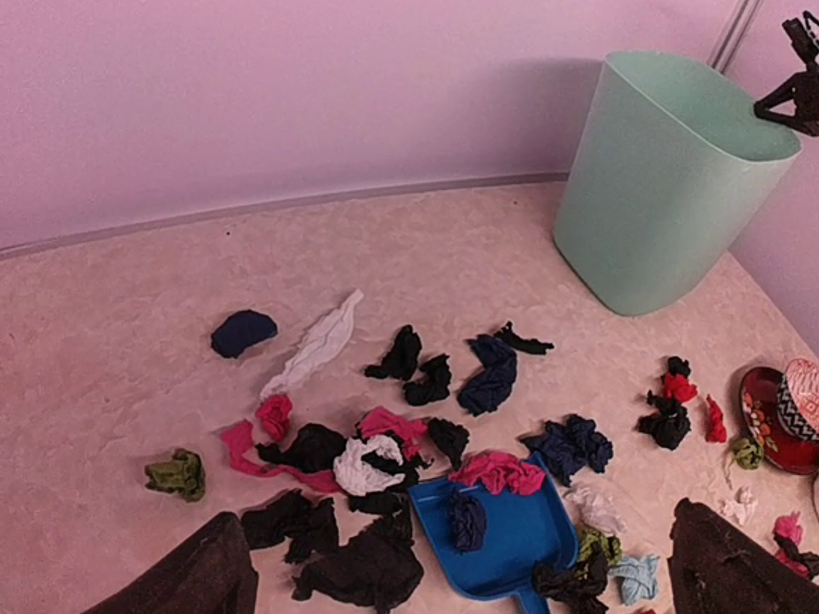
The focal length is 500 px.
**Swiping the blue dustpan toward the gripper: left or right, from the camera's view?
A) left
B) right**
A) left

**To close the sideways distance to the blue dustpan, should the arm shift right or left as seen by the wrist camera?
A) left
B) right**
B) right

